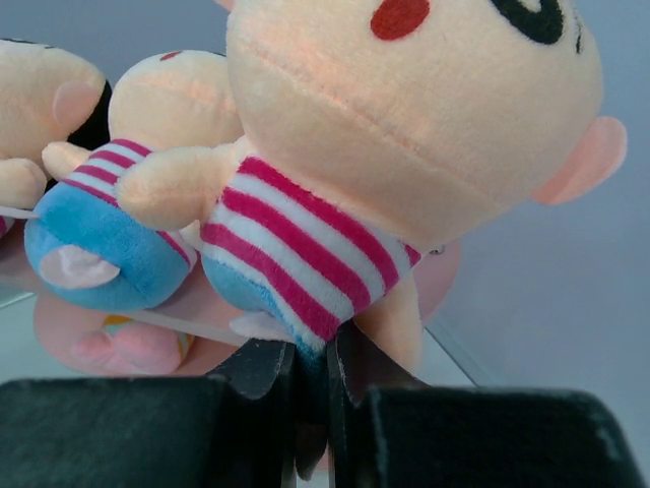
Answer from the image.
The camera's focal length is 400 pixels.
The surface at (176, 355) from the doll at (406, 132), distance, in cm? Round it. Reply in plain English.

Measured in 3D, the distance from the surface at (176, 355) to the doll at (406, 132) is 30 centimeters.

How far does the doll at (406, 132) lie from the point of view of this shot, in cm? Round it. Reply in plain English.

The range from the camera to the doll at (406, 132) is 8 centimeters.

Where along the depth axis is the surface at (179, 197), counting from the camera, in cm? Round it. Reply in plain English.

The estimated depth of the surface at (179, 197) from the camera is 11 centimeters.

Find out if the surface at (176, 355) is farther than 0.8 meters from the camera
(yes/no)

No.

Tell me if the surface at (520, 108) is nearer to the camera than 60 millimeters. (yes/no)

No.

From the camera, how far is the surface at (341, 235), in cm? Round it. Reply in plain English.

Along the camera's viewing axis, the surface at (341, 235) is 10 centimeters out.

